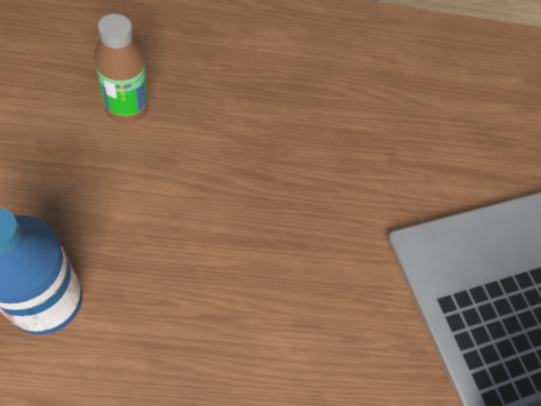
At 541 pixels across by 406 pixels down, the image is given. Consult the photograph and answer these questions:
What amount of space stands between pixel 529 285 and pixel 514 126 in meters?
0.219

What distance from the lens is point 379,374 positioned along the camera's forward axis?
0.515 metres

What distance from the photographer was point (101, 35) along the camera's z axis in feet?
1.641

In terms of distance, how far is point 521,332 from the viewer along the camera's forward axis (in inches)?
21.35

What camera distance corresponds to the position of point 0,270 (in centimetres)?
37.6

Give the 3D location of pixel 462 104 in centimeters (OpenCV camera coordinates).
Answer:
(24.3, -12.5, 68.6)

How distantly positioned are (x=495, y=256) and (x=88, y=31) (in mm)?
534

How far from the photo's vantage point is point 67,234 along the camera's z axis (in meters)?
0.533

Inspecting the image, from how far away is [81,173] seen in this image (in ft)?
1.854

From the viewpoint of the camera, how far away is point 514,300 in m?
0.556

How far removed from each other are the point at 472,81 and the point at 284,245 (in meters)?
0.352

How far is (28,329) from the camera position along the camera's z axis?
0.471 metres

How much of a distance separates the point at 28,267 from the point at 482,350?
41.5 cm

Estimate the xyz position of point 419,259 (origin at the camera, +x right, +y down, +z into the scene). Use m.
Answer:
(0.155, 0.059, 0.563)
